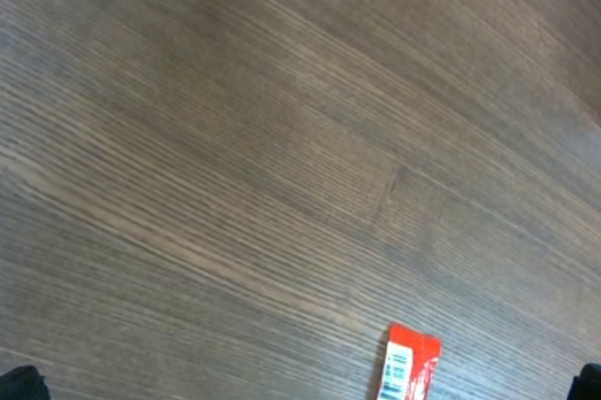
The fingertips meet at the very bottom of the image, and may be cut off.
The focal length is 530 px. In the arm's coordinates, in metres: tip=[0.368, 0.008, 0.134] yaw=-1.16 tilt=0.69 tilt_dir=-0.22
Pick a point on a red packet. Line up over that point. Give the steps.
Red packet: at (413, 347)
Spot straight below the gripper: (160, 312)
Error right in the image ≈ 0.135 m
Error up in the image ≈ -0.024 m
Image right, in the arm's axes = (cos(yaw), sin(yaw)) = (cos(-1.16), sin(-1.16)) = (0.399, -0.917)
Image up, in the arm's axes = (-sin(yaw), cos(yaw)) = (0.917, 0.399)
Move = error right × image right + error up × image up = 0.135 × (0.399, -0.917) + (-0.024) × (0.917, 0.399) = (0.032, -0.133) m
Goal = tip + move = (0.368, 0.008) + (0.032, -0.133) = (0.400, -0.125) m
Distance to move = √(0.032² + (-0.133)²) = 0.137 m
Lined up to begin with (within 0.02 m)? 0.137 ≥ 0.02, so no
